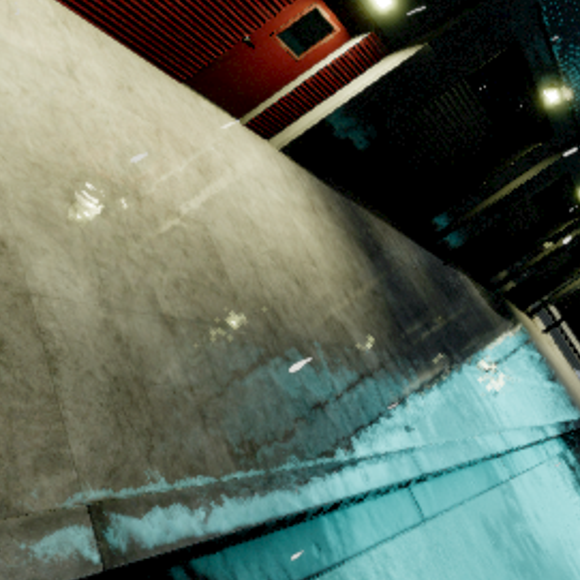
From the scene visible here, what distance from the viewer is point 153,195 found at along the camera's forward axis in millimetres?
6525

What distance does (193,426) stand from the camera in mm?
5178

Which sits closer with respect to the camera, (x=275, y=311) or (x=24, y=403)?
(x=24, y=403)

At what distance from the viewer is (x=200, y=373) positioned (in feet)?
18.4

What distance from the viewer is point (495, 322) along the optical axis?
20950mm

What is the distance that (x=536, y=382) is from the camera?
821 inches

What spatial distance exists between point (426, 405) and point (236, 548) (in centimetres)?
527

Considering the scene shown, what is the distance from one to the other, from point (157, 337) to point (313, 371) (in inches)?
92.9

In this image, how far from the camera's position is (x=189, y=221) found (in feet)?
22.5

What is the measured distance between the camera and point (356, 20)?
9398 mm

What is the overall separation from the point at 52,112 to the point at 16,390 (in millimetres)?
2683

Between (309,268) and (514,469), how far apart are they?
664 centimetres

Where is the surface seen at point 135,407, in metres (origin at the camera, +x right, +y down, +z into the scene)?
(-0.90, 0.66, 4.78)

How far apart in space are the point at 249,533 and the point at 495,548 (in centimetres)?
588

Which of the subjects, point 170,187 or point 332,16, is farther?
point 332,16

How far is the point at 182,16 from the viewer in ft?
26.4

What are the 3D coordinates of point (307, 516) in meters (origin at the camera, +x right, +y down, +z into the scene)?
(0.20, 1.71, 6.05)

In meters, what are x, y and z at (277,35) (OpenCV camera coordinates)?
(-0.20, -3.50, 9.11)

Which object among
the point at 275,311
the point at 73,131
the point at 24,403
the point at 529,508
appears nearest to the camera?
the point at 24,403

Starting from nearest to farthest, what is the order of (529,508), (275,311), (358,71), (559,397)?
(275,311)
(358,71)
(529,508)
(559,397)

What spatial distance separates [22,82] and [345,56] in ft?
17.7

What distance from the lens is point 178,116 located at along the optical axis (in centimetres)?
816

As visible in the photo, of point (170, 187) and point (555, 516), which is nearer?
point (170, 187)
